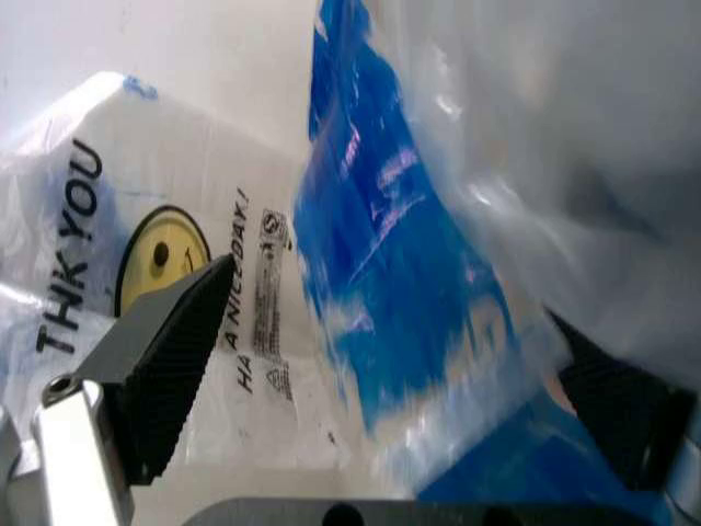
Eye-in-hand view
Measured from the camera, pixel (186, 66) is 44.0 centimeters away.
Pixel (222, 102) is at a depth of 45.8 centimeters.
Pixel (87, 301) lies at roughly 31.3 centimeters from the camera.
The additional distance from the camera to pixel (286, 269), beyond pixel (176, 305), is 34.6 centimeters.
In the comparison between pixel (71, 447) and pixel (57, 126), the closer to the camera is pixel (71, 447).
The Euclidean distance from pixel (176, 305) to pixel (186, 66) measures 42.8 centimeters.
